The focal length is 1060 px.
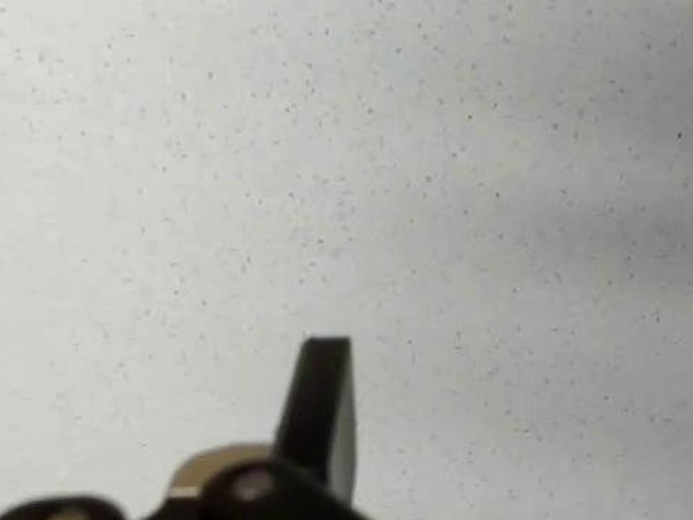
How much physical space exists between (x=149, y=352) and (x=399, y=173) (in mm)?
206

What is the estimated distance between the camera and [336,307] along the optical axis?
2.096 feet

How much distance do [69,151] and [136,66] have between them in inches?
2.74

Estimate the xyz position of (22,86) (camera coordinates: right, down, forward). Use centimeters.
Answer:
(-17.9, -9.7, 61.2)

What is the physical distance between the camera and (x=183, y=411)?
697 millimetres

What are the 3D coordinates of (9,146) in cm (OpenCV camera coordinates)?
(-19.2, -6.5, 63.2)

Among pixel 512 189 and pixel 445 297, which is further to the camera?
pixel 445 297

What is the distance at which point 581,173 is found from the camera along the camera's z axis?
56.9 centimetres

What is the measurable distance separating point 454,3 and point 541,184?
109 millimetres

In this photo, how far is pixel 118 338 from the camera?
26.77 inches

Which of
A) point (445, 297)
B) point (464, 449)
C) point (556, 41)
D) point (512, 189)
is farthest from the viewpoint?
point (464, 449)

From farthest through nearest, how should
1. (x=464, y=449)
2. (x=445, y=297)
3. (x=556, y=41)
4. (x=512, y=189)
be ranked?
1. (x=464, y=449)
2. (x=445, y=297)
3. (x=512, y=189)
4. (x=556, y=41)

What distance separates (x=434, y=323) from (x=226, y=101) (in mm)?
176

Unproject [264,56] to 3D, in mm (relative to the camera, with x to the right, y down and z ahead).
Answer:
(-43, -109, 574)

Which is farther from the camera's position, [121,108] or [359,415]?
[359,415]

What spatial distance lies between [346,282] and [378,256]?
0.027 m

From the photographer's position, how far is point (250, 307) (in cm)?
65.1

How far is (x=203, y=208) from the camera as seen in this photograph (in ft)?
2.049

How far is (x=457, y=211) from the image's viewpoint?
0.594m

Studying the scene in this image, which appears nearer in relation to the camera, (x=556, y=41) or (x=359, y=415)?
(x=556, y=41)

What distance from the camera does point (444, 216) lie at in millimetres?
597

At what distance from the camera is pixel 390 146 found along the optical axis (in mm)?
584

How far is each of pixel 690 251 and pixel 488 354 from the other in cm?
13.5
